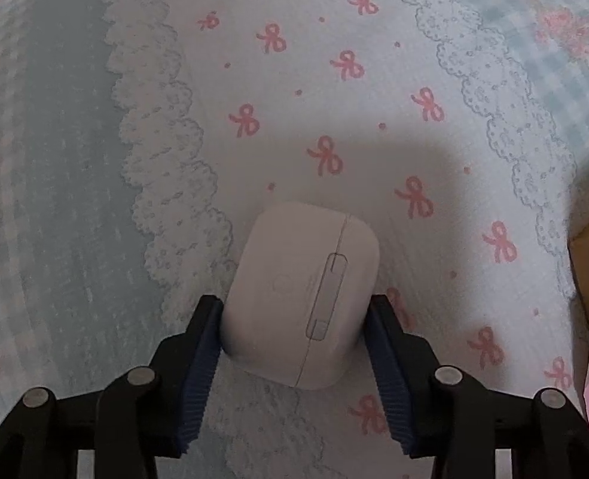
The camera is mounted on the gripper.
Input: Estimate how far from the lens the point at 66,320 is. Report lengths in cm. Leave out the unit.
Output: 13.0
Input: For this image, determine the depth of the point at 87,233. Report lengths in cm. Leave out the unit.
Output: 13.6
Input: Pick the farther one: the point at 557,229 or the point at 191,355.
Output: point at 557,229
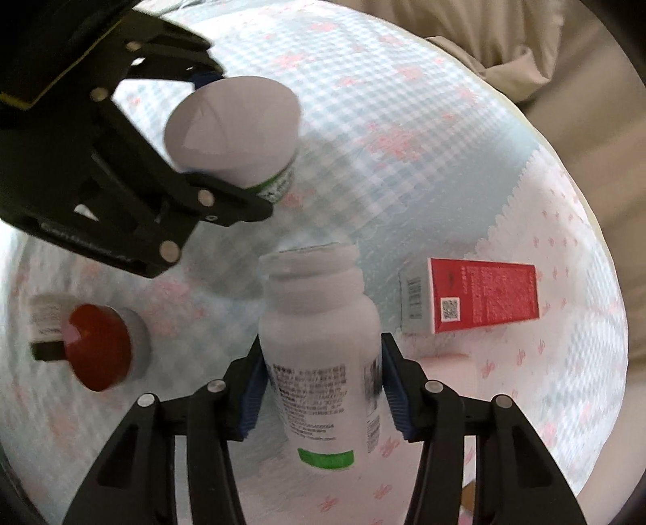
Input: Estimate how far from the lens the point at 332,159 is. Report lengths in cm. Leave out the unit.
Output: 18.3
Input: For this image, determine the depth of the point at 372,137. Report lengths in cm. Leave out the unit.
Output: 19.5
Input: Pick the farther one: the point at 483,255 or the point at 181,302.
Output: point at 483,255
